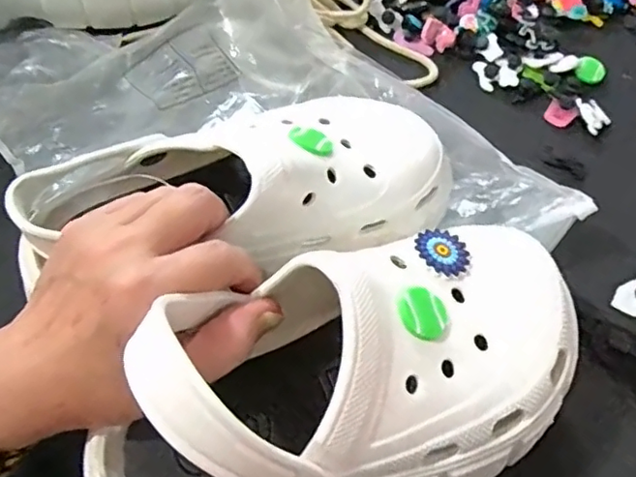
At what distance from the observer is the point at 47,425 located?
248 mm

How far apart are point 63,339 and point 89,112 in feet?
0.734

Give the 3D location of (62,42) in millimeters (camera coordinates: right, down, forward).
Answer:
(-207, -159, 457)

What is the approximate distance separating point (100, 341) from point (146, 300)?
0.084 feet

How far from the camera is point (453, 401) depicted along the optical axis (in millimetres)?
260

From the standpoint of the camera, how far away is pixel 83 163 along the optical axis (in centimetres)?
30.7

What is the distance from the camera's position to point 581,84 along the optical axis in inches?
18.28

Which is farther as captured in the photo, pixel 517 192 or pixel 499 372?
pixel 517 192

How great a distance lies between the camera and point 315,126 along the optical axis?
32.8 centimetres

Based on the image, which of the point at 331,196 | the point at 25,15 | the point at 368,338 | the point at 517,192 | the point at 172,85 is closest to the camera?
the point at 368,338

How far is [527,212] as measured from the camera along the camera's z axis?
1.212 ft

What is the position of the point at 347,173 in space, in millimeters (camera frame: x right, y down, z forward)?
(15, -34, 308)

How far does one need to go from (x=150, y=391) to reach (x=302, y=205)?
0.124 m

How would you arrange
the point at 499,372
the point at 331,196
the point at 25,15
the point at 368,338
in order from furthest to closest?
the point at 25,15
the point at 331,196
the point at 499,372
the point at 368,338

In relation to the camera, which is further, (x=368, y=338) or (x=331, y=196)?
(x=331, y=196)

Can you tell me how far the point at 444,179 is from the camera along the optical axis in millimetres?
357

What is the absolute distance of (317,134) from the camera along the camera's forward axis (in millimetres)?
308

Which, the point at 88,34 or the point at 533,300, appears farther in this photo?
the point at 88,34

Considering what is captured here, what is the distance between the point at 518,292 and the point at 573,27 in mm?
312

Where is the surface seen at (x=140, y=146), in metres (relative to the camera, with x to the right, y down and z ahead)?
(-0.096, -0.050, 0.313)

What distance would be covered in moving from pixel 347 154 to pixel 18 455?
0.207m

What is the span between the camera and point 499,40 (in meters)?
0.477

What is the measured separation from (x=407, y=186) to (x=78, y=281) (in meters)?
0.176
